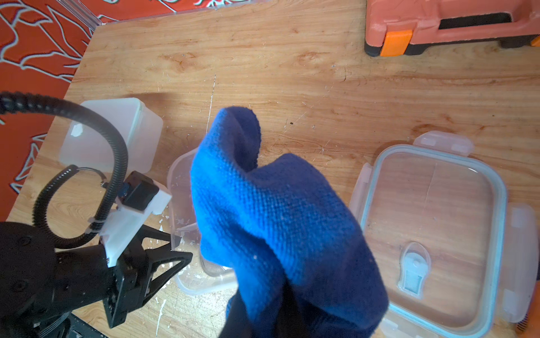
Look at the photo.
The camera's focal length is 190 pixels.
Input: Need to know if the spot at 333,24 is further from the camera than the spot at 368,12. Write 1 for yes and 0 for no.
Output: 1
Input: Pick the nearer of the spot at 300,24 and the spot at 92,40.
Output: The spot at 300,24
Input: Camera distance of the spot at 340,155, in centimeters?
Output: 31.1 cm
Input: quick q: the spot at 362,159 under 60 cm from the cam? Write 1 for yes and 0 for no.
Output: 1
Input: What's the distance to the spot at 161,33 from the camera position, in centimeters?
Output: 54.1 cm
